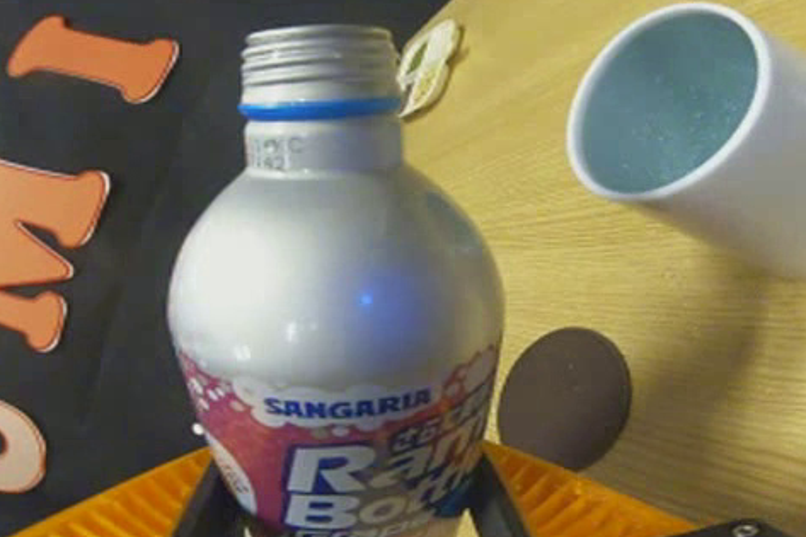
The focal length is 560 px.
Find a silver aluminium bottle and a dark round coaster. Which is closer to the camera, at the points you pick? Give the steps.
Silver aluminium bottle: at (336, 304), depth ≈ 8.0 cm
Dark round coaster: at (566, 398), depth ≈ 18.5 cm
Compare the depths: 8.0 < 18.5
Closer: silver aluminium bottle
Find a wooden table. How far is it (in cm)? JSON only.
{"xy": [762, 440], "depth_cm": 10.4}
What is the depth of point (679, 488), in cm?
12.5
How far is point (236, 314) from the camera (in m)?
0.084
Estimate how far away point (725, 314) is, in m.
0.130
